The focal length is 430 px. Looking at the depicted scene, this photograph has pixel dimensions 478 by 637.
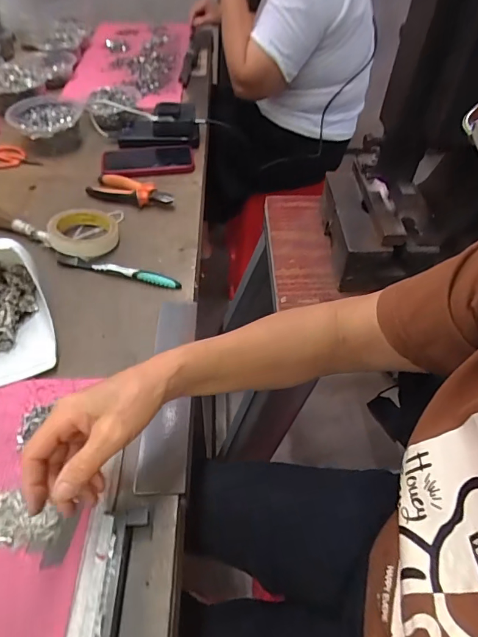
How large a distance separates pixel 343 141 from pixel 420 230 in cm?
64.3

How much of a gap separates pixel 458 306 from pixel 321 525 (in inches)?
13.78

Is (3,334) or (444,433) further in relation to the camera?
(3,334)

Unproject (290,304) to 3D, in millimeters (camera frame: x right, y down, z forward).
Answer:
(76, -21, 633)

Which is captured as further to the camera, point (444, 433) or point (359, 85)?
point (359, 85)

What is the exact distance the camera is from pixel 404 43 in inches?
20.92

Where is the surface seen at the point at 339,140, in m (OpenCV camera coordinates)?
(0.266, -0.468, 1.131)

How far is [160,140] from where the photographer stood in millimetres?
823

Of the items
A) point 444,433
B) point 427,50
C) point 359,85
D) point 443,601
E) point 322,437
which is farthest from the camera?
point 322,437

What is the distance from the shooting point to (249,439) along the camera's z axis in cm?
81.5

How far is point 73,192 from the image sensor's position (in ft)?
2.48

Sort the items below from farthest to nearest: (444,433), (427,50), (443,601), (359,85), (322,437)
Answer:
(322,437)
(359,85)
(427,50)
(444,433)
(443,601)

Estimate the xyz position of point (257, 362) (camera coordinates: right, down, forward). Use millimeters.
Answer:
(17, 42, 404)

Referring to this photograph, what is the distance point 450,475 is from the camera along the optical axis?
0.31 metres

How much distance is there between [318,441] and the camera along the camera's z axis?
118.5 centimetres

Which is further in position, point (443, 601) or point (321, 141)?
point (321, 141)

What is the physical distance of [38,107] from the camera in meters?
0.83

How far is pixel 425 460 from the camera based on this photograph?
335 mm

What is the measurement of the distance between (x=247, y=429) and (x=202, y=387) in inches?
17.65

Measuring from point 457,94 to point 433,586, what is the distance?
1.541 feet

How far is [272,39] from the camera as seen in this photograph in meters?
0.93

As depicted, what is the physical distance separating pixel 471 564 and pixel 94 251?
556 mm

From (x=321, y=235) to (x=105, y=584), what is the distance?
1.910 feet
